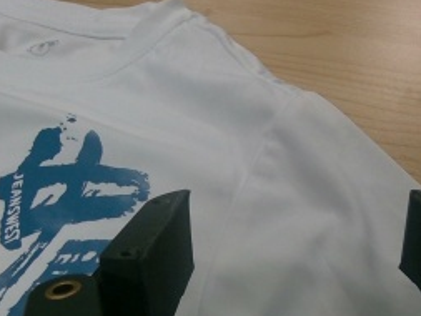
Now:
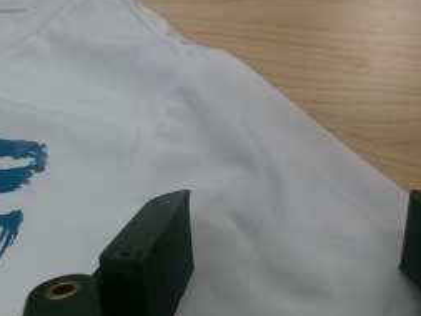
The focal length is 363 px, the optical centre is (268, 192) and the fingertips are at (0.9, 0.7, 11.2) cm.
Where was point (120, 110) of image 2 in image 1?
[216, 145]
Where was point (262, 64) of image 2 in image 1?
[341, 103]
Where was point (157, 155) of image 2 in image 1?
[254, 194]
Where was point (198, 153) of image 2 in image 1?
[294, 195]
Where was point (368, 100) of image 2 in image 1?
out of view
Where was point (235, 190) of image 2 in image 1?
[331, 235]
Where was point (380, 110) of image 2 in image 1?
out of view
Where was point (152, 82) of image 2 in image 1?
[246, 119]
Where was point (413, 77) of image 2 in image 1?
out of view
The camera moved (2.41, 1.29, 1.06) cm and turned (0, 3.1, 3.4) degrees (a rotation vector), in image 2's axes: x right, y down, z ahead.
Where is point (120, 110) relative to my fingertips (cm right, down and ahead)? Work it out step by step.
Match in image 1: (216, 145)
Lens distortion: small
With the camera's turn undone = (216, 145) rotated by (0, -3.1, -3.4) degrees = (193, 148)
Disparity in x = 193 − 120 = 73 px
Pixels from centre = 193 − 268 = -75 px
Depth = (focal length × move right − pixels from centre × move ahead) ÷ disparity = (363 × 2.41 − (-75) × 1.06) ÷ 73 = (874.83 − (-79.5)) ÷ 73 = 954.33 ÷ 73 = 13.1 cm
Right of the camera = (x − centre x) × depth ÷ focal length = (120 − 268) × 13.1 ÷ 363 = -5.3 cm
Down from the camera = (y − centre y) × depth ÷ focal length = (110 − 192) × 13.1 ÷ 363 = -3.0 cm
Offset = (right, down, depth) − fingertips = (-5.3, -3.0, 13.1) − (0.9, 0.7, 11.2) = (-6.2, -3.7, 1.9) cm
If I closed now, would that point be between the fingertips? no
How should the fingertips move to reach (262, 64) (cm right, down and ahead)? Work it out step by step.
Match in image 1: (341, 103)
Lens distortion: small
With the camera's turn undone = (341, 103) rotated by (0, -3.1, -3.4) degrees = (315, 100)
Disparity in x = 315 − 262 = 53 px
Pixels from centre = 315 − 268 = 47 px
Depth = (focal length × move right − pixels from centre × move ahead) ÷ disparity = (363 × 2.41 − 47 × 1.06) ÷ 53 = (874.83 − 49.82) ÷ 53 = 825.01 ÷ 53 = 15.6 cm
Right of the camera = (x − centre x) × depth ÷ focal length = (262 − 268) × 15.6 ÷ 363 = -0.3 cm
Down from the camera = (y − centre y) × depth ÷ focal length = (64 − 192) × 15.6 ÷ 363 = -5.5 cm
Offset = (right, down, depth) − fingertips = (-0.3, -5.5, 15.6) − (0.9, 0.7, 11.2) = (-1.2, -6.2, 4.4) cm
If I closed now, would that point be between the fingertips? no
